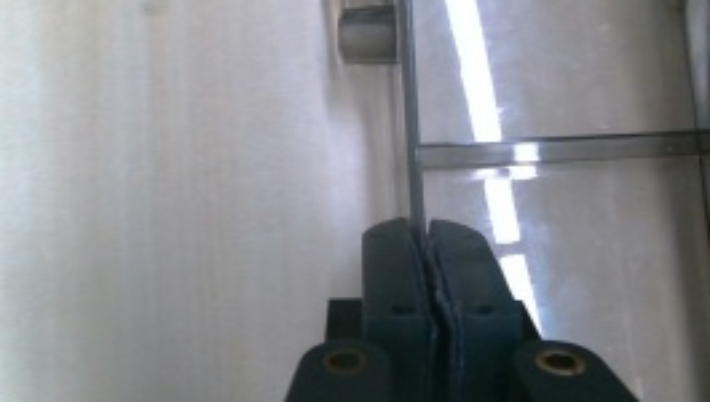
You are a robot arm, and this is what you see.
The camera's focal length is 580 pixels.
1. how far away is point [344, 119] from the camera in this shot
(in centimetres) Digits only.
12.4
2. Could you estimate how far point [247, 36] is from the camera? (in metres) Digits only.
0.127
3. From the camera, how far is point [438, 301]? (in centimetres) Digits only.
7.9
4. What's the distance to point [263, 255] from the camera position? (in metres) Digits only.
0.119
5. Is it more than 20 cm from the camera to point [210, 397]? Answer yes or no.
No.
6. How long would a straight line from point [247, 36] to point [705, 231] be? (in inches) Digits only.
3.9
